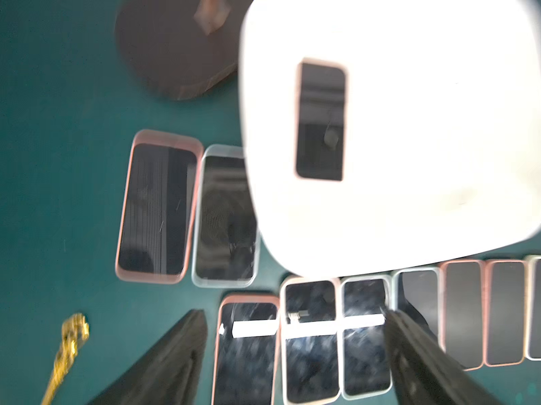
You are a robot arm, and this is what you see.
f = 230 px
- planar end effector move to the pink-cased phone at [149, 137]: left: 17 cm / up: 3 cm
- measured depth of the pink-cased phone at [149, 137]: 26 cm
